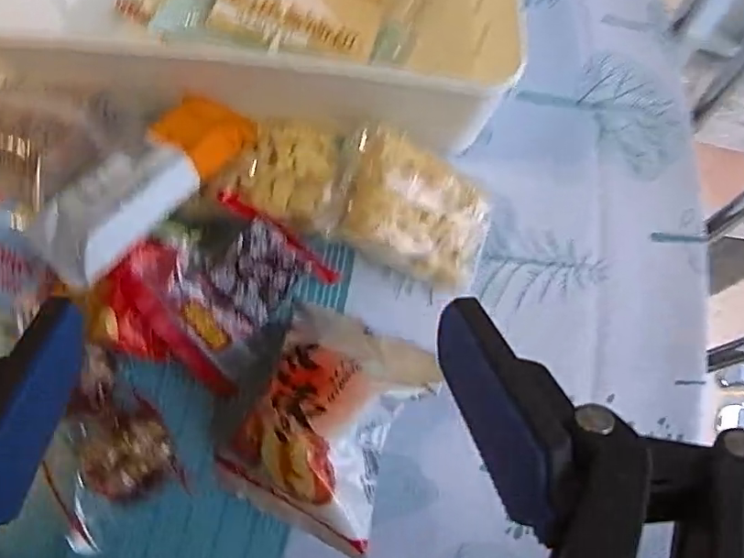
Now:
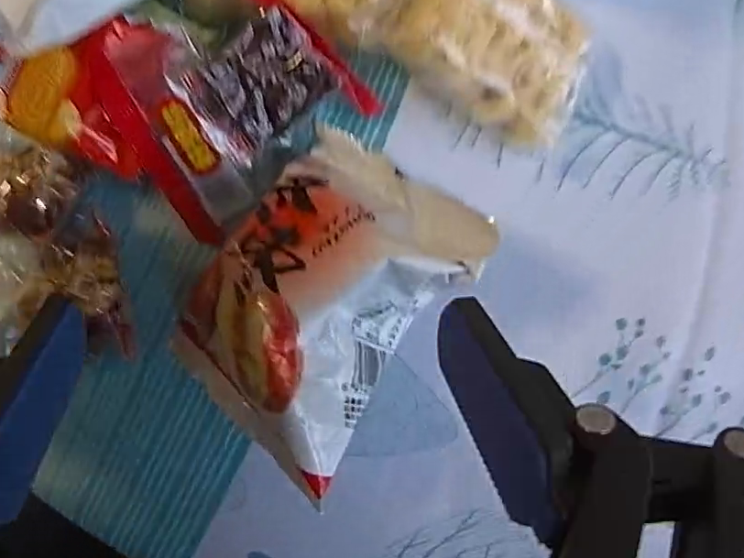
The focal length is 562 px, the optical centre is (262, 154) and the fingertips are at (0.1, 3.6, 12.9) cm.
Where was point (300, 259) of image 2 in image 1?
[320, 405]
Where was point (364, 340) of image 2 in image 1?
[364, 446]
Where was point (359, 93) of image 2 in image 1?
[323, 270]
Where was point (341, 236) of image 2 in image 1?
[344, 384]
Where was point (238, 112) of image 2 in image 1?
[240, 301]
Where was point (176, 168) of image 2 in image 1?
[198, 349]
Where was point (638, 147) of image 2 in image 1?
[531, 268]
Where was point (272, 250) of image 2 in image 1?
[298, 402]
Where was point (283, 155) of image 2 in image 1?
[276, 326]
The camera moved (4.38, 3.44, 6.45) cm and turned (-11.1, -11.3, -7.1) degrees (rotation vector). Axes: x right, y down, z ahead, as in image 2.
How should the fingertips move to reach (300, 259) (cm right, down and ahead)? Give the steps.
In image 1: (320, 405)
Lens distortion: large, but it has little effect on this depth
Corrected for the turn = (320, 405) rotated by (11.1, 11.3, 7.1) degrees = (404, 301)
Disparity in x = 404 − 300 = 104 px
Pixels from centre = 404 − 262 = 142 px
Depth = (focal length × move right − pixels from centre × move ahead) / disparity = (562 × 4.38 − 142 × 6.45) / 104 = (2461.56 − 915.9) / 104 = 1545.66 / 104 = 14.9 cm
Right of the camera = (x − centre x) × depth / focal length = (300 − 262) × 14.9 / 562 = 1.0 cm
Down from the camera = (y − centre y) × depth / focal length = (259 − 154) × 14.9 / 562 = 2.8 cm
Offset = (right, down, depth) − fingertips = (1.0, 2.8, 14.9) − (0.1, 3.6, 12.9) = (0.9, -0.8, 2.0) cm
If I closed now, would that point be between the fingertips? no
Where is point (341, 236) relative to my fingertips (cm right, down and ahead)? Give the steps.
In image 1: (344, 384)
Lens distortion: large, but it has little effect on this depth
Corrected for the turn = (344, 384) rotated by (11.1, 11.3, 7.1) degrees = (431, 287)
Disparity in x = 431 − 341 = 90 px
Pixels from centre = 431 − 262 = 169 px
Depth = (focal length × move right − pixels from centre × move ahead) / disparity = (562 × 4.38 − 169 × 6.45) / 90 = (2461.56 − 1090.05) / 90 = 1371.51 / 90 = 15.2 cm
Right of the camera = (x − centre x) × depth / focal length = (341 − 262) × 15.2 / 562 = 2.1 cm
Down from the camera = (y − centre y) × depth / focal length = (236 − 154) × 15.2 / 562 = 2.2 cm
Offset = (right, down, depth) − fingertips = (2.1, 2.2, 15.2) − (0.1, 3.6, 12.9) = (2.0, -1.4, 2.3) cm
If I closed now, would that point be between the fingertips? no
